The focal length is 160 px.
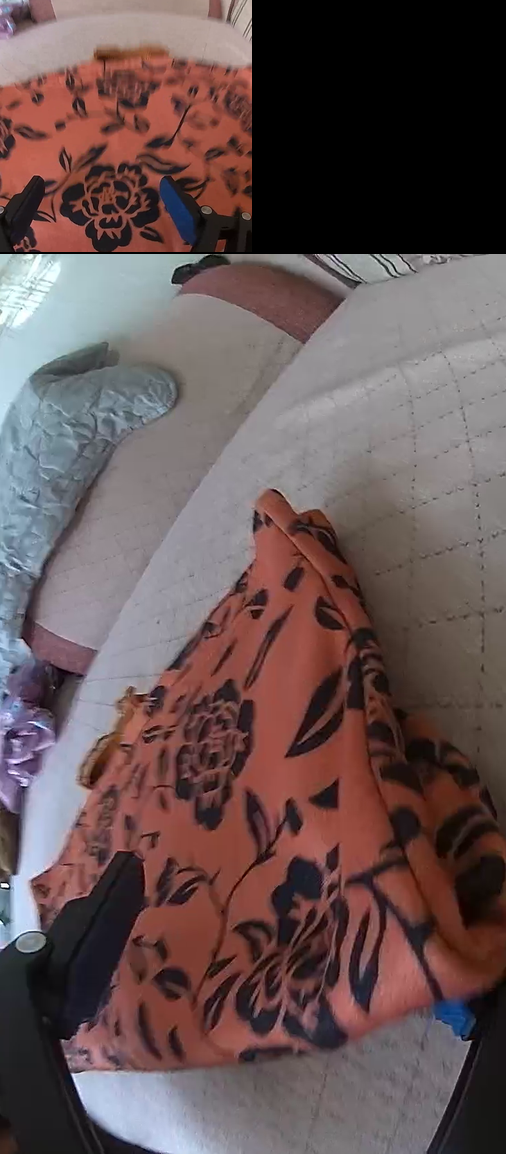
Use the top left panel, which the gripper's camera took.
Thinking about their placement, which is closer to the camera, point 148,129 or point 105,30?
point 148,129

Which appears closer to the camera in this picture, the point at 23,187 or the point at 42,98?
the point at 23,187

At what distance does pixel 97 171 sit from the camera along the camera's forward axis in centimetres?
12.1

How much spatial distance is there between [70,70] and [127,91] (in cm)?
8.5

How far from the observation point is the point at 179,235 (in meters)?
0.09

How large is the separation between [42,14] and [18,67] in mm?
342

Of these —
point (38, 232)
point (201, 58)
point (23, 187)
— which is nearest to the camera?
point (38, 232)

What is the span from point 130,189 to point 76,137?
67 millimetres

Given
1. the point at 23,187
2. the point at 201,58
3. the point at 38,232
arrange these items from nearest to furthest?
the point at 38,232, the point at 23,187, the point at 201,58

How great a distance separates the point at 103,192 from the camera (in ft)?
0.36

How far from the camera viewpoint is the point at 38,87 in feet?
0.59

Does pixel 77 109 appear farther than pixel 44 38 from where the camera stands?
No

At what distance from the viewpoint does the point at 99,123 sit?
14.8cm

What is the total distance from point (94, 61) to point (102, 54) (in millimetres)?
18

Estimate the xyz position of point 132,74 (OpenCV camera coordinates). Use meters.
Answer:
(0.009, -0.065, 0.193)

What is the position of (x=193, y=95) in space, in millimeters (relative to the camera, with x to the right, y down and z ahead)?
(81, -35, 173)

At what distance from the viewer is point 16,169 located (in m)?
0.12

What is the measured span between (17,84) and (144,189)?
0.21 meters

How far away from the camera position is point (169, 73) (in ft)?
0.64

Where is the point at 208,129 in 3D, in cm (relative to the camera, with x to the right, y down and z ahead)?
(8.4, 0.3, 14.5)

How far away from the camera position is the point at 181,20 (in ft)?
1.27

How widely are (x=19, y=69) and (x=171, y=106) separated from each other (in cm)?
26.8

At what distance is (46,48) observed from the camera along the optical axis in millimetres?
273
